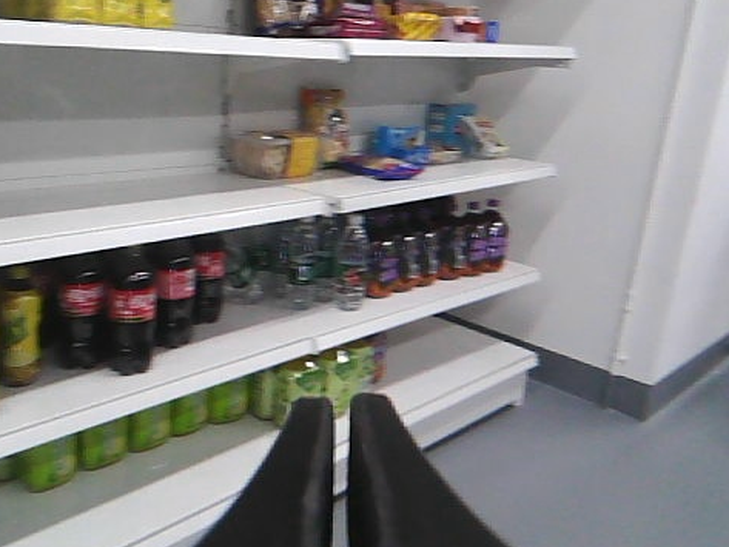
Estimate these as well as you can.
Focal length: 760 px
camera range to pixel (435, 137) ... 2.2 m
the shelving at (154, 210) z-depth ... 1.3 m
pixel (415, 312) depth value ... 1.8 m
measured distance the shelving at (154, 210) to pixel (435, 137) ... 1.1 m
